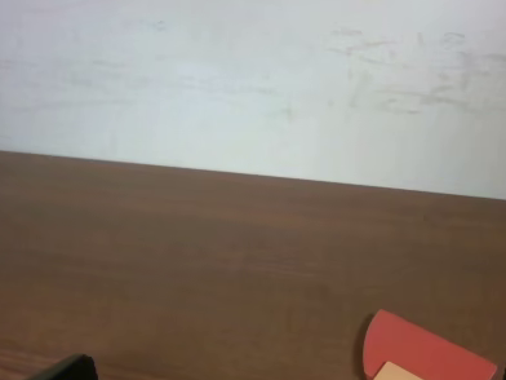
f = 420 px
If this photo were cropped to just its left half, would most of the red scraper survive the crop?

No

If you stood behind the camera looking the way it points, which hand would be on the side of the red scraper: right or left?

Right

